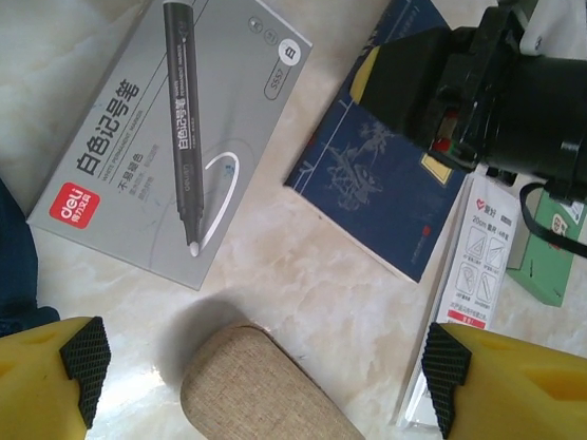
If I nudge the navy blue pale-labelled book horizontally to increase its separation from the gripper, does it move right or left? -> Right
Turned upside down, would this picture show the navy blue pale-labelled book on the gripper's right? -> No
